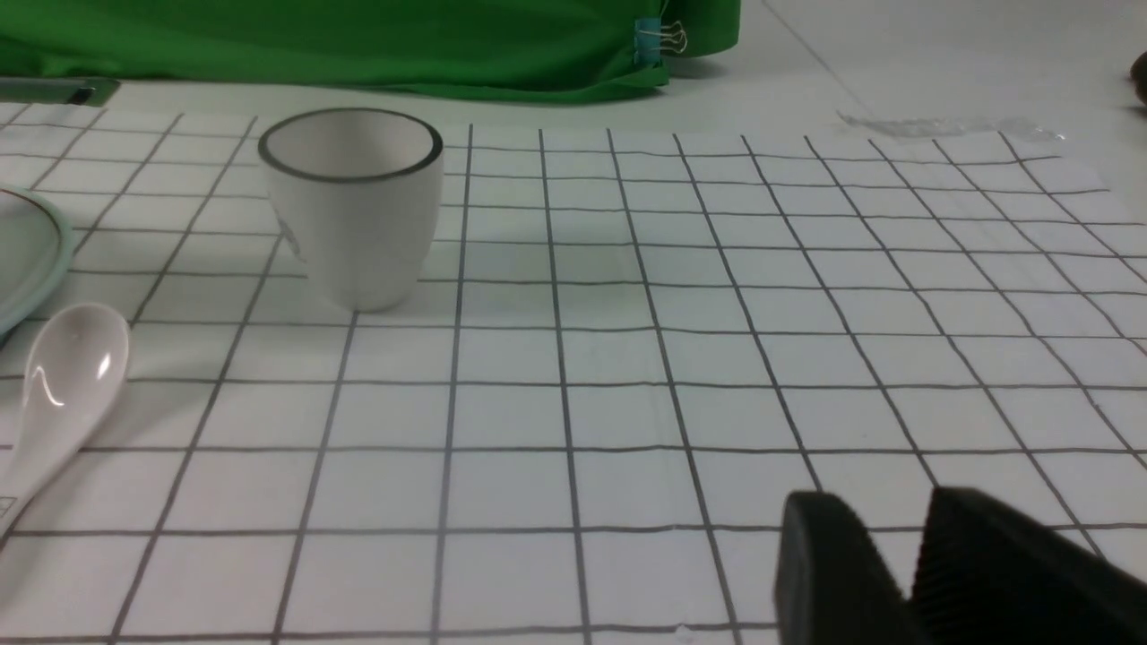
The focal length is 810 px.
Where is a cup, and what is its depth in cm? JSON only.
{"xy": [352, 158], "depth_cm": 38.2}
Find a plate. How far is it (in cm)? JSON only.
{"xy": [33, 222], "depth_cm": 39.5}
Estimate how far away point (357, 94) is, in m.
0.595
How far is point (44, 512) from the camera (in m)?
0.281
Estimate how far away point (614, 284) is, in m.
0.423
